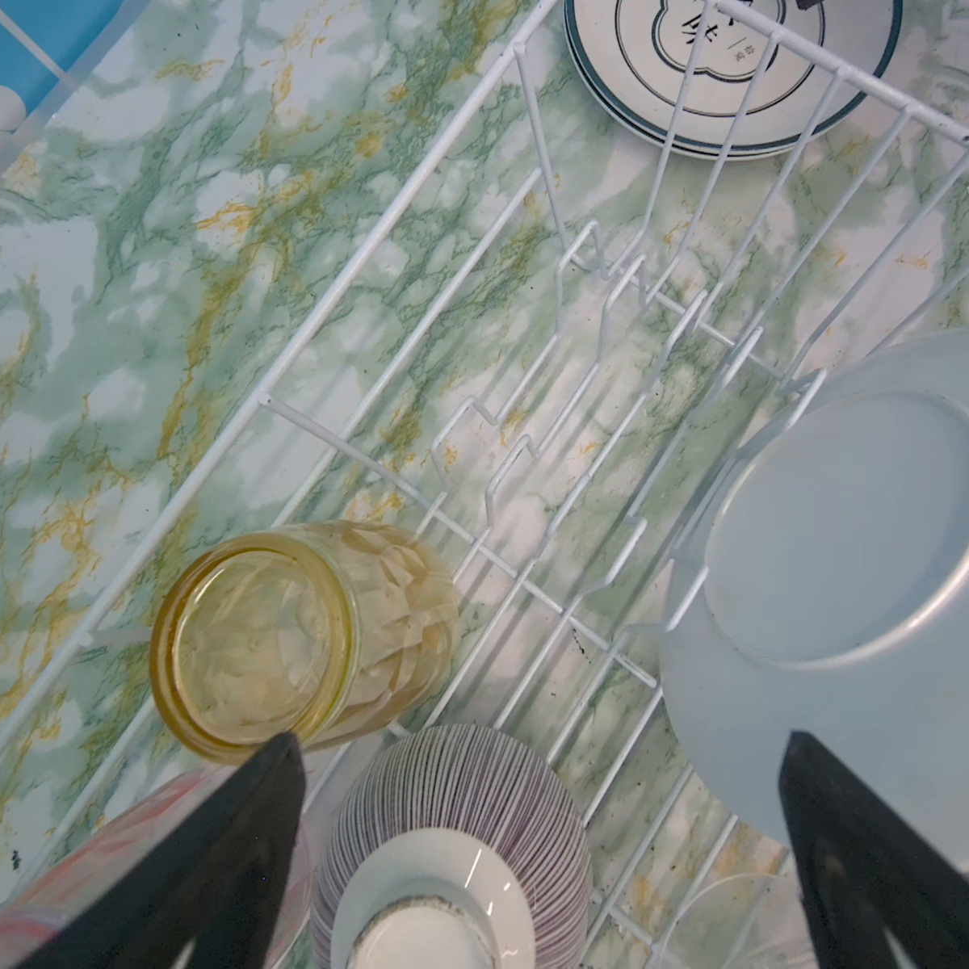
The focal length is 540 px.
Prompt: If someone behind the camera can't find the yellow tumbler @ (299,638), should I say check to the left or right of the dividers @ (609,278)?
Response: left

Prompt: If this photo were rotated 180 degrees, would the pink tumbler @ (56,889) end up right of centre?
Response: yes

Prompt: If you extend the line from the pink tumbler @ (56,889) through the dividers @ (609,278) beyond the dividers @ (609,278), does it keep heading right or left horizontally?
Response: right

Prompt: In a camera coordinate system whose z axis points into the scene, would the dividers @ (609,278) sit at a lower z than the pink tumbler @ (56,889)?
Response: no

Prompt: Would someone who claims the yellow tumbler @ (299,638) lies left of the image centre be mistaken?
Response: no

